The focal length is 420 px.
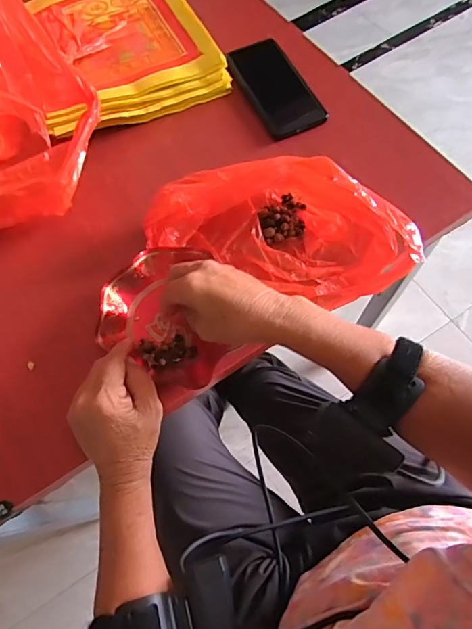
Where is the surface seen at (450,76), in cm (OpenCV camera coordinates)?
(64.4, -71.3, 124.5)

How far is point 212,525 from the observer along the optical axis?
443 millimetres

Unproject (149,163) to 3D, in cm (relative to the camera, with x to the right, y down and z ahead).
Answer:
(-10.5, -18.3, 50.4)

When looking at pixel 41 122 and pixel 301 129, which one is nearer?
pixel 41 122

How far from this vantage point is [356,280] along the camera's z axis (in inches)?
16.41

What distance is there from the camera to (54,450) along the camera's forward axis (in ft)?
1.27

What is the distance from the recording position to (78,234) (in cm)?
46.8

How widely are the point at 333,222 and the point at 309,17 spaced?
52.24 inches

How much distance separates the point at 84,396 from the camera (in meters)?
0.33

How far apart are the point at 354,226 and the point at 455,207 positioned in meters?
0.13

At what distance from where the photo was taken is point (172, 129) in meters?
0.52

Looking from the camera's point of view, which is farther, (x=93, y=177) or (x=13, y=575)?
(x=13, y=575)

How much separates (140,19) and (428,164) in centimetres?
42.4

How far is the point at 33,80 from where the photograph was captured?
447 mm

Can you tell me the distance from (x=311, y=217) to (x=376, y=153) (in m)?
0.12

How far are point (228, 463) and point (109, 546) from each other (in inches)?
8.08

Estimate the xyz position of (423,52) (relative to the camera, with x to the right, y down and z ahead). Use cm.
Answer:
(60.6, -84.6, 134.1)

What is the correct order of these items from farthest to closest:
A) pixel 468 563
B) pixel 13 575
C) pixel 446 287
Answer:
pixel 446 287 > pixel 13 575 > pixel 468 563

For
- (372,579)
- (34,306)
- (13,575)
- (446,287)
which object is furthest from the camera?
(446,287)

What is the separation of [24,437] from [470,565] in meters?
0.37

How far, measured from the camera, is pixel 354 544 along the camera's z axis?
0.39 metres

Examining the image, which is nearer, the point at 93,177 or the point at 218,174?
the point at 218,174

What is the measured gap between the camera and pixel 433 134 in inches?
50.70
